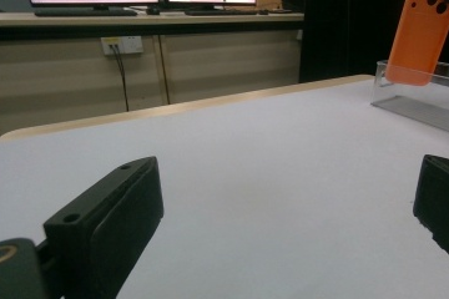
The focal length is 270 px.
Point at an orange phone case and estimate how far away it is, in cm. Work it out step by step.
Location: (427, 18)
Endpoints: (397, 33), (441, 46)
Size in pixels = sqrt((441 - 397)^2 + (46 - 33)^2) = 46 px
True size: about 7.0 cm
Depth = focal length * true size / size in pixels = 270 * 7.0 / 46 = 41.1 cm
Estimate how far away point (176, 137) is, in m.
0.352
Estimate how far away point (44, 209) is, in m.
0.230
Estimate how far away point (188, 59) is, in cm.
150.3
